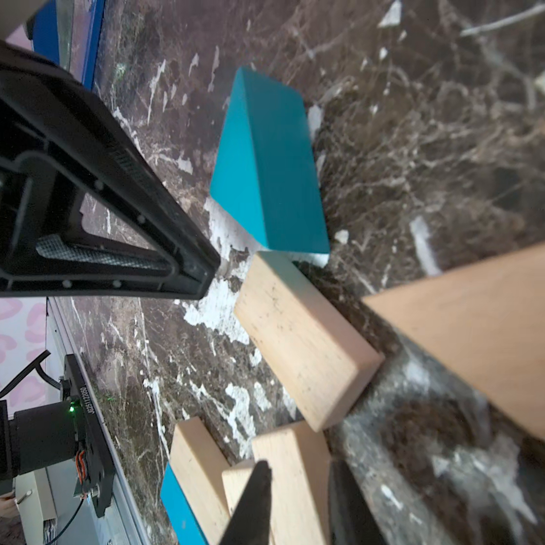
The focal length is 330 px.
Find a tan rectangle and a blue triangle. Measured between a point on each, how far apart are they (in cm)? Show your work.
Tan rectangle: at (304, 344), depth ≈ 10.8 cm
Blue triangle: at (267, 166), depth ≈ 10.3 cm
Offset across the image ≈ 5.4 cm
Depth offset = 10.8 - 10.3 = 0.5 cm
Straight-line distance = √(offset across the image² + depth offset²) = √(5.4² + 0.5²) = 5.4 cm
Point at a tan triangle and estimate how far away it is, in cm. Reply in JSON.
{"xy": [542, 312], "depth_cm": 5.0}
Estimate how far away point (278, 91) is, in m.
0.113
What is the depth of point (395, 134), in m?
0.098
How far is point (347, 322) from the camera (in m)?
0.110
